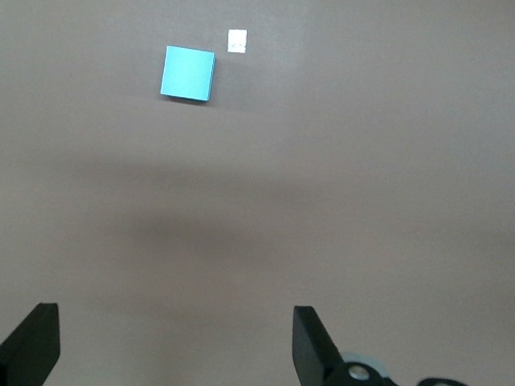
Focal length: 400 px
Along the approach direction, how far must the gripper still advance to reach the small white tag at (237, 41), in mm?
389
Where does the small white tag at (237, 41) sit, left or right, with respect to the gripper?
right
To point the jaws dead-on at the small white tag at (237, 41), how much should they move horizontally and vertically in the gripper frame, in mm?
right by 56 / up by 193
